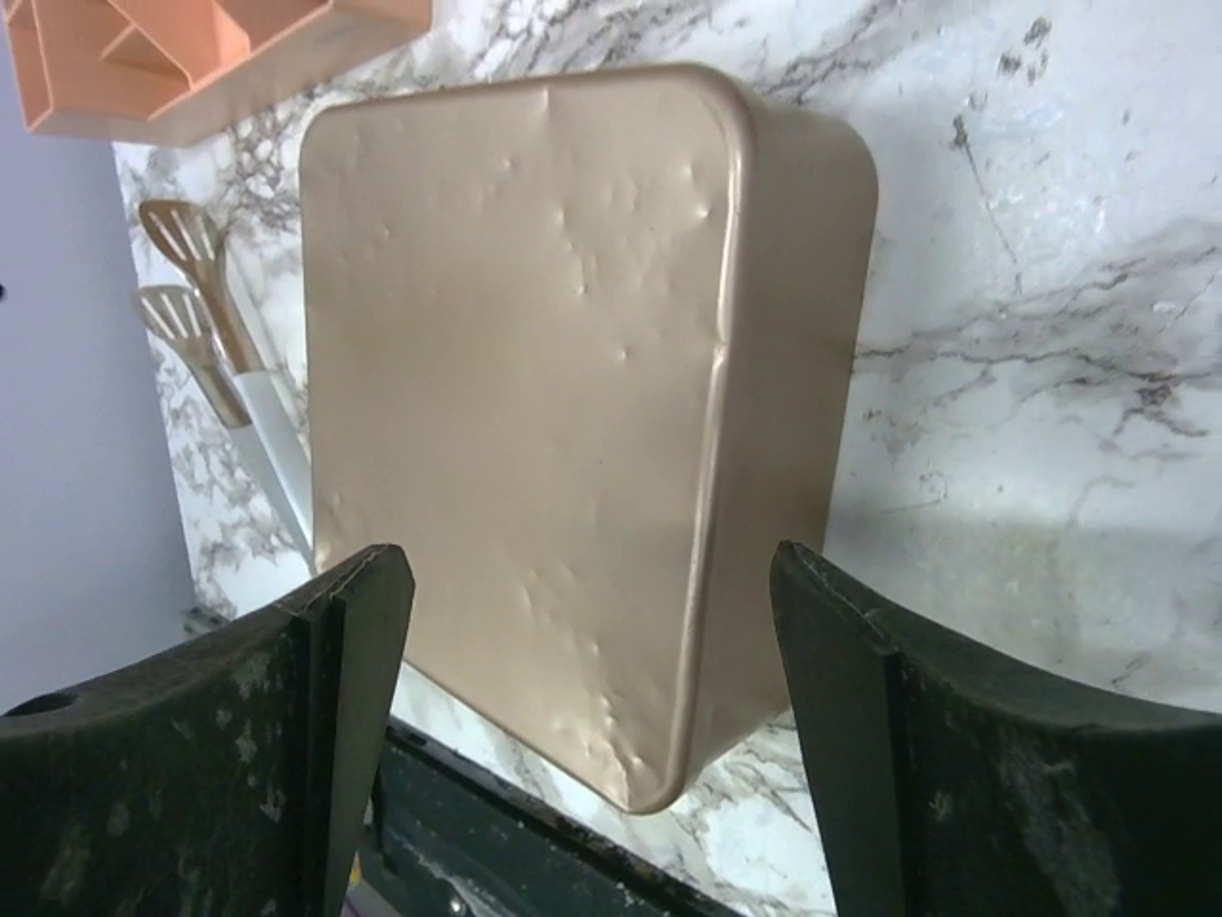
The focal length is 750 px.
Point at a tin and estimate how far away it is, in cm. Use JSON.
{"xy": [556, 383], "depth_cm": 19.1}
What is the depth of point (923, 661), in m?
0.084
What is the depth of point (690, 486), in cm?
16.7
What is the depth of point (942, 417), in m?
0.187
